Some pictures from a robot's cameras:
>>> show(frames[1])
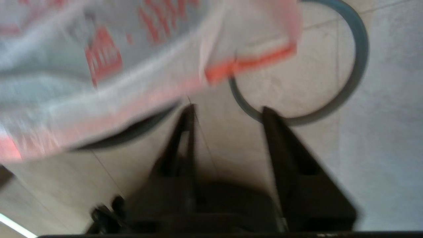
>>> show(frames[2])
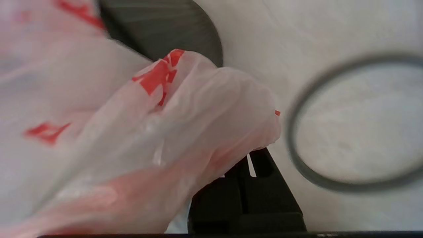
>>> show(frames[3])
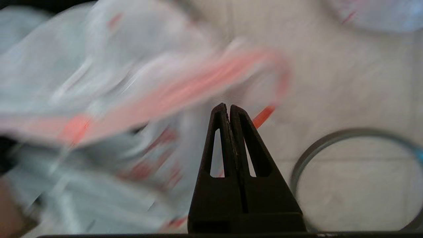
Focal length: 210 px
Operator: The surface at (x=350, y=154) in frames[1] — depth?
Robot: Its depth is about 50.4 centimeters.
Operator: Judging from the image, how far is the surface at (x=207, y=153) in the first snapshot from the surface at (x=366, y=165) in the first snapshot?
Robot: Somewhere around 39.2 centimeters.
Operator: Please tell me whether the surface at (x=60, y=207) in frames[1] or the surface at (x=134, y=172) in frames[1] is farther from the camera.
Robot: The surface at (x=60, y=207) in frames[1].
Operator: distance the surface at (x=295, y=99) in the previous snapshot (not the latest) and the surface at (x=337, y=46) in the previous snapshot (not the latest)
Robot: Around 9.1 centimeters.
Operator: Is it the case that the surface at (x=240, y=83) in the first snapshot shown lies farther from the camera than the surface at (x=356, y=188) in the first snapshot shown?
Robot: no
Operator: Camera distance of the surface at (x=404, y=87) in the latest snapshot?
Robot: Roughly 34.5 centimeters.
